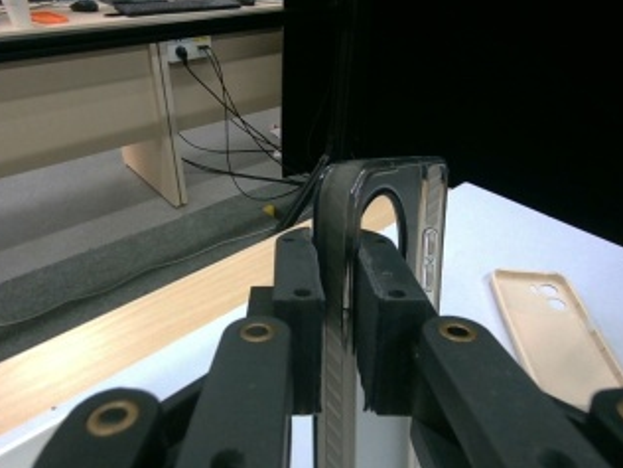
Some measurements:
- Who's farther from the camera here, pixel [393, 273] or pixel [491, 299]?
- Pixel [491, 299]
- If I drew a straight line from pixel [491, 299] to pixel [30, 423], how long would it be? No need to be exact.
- 447 mm
- Which one is more in the foreground, pixel [30, 423] or pixel [107, 271]?
- Pixel [30, 423]
- In this picture, how far from the camera is pixel [107, 38]? No need to be exact.
- 1007 mm
- I want to know how far pixel [131, 245] is from the camera. No need to be exact.
- 1625 mm
- For this image, determine the depth of pixel [377, 103]. No need to be exact.
- 1460 mm
